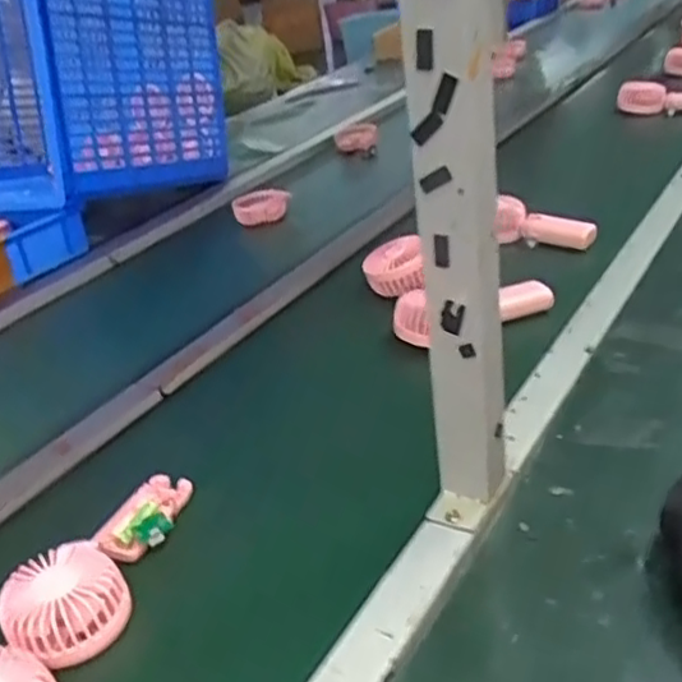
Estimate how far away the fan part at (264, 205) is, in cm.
132.6
